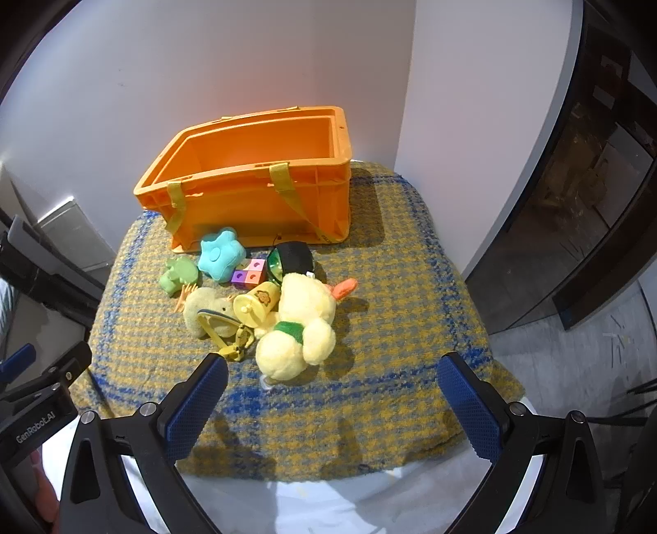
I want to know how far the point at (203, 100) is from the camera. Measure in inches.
14.1
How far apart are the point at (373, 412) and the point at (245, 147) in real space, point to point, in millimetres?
460
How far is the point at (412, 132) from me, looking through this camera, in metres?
0.440
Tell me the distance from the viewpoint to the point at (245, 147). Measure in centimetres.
39.3
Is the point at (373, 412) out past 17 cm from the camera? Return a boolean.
True
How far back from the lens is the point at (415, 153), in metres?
0.448
